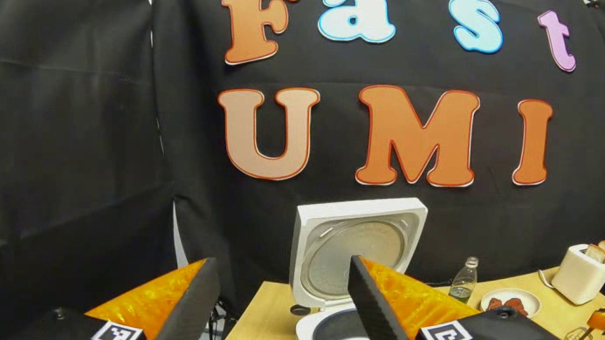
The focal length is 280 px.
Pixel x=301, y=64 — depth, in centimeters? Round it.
77 cm from the camera.
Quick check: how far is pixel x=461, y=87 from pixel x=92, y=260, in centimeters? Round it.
They're about 113 cm apart.
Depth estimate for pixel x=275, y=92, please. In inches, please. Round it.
That's 32 in.
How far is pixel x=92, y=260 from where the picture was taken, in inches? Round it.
Close to 20 in.
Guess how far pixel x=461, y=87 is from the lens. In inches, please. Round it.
That's 27 in.
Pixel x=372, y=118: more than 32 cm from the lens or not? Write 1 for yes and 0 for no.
1
